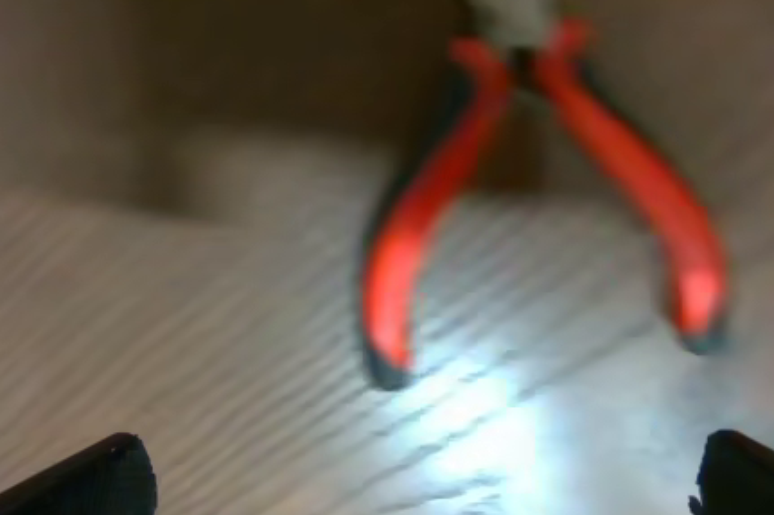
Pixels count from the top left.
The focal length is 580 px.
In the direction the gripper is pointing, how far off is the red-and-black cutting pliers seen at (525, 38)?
6.3 cm

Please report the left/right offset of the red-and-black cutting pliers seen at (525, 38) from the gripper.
right by 2.4 cm

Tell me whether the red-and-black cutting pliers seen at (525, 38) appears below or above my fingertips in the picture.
above

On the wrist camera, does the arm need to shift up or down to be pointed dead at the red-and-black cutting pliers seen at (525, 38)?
up

